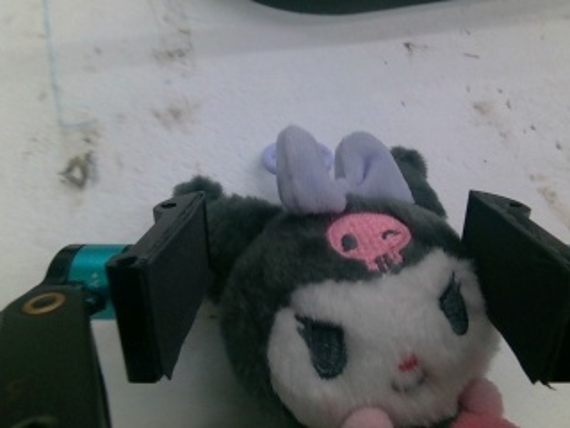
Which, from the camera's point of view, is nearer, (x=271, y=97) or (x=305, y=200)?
(x=305, y=200)

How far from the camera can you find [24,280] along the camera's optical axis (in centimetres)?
12.8

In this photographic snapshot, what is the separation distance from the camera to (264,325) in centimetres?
8.3

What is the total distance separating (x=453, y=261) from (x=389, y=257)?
16 mm

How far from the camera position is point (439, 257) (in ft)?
0.276

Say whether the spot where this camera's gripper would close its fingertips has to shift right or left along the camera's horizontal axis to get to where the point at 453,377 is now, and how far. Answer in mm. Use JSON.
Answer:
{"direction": "right", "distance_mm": 20}

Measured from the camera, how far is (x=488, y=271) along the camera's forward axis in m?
0.087

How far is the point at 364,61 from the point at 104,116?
0.124 m

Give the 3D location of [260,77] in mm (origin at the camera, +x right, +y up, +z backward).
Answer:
(-11, 64, -182)

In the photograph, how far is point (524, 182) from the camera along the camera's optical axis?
162mm

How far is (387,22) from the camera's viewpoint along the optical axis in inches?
8.30

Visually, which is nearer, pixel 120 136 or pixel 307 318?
pixel 307 318

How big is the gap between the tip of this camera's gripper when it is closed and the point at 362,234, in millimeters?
27

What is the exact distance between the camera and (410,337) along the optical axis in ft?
0.248

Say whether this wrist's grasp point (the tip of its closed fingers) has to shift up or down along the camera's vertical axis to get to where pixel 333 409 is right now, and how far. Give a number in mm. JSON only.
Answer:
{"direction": "down", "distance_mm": 30}

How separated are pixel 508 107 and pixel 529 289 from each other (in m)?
0.143

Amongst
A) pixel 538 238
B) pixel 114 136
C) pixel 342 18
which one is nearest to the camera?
pixel 538 238

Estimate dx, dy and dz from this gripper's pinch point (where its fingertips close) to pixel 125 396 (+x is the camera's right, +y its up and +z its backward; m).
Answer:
(-0.061, -0.046, -0.001)

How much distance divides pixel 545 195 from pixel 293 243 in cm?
13.2

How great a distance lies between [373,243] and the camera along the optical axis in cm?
8.5

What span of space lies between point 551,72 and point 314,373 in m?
0.215

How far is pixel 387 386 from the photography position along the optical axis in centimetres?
7.5

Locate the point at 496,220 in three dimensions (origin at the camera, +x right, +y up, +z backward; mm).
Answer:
(48, -1, -85)

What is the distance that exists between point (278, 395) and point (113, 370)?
0.049 metres

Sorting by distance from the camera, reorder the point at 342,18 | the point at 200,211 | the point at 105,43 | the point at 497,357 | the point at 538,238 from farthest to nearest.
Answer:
the point at 342,18 > the point at 105,43 > the point at 497,357 > the point at 200,211 > the point at 538,238

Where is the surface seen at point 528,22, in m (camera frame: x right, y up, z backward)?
(0.145, 0.114, -0.222)

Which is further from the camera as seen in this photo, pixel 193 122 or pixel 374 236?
pixel 193 122
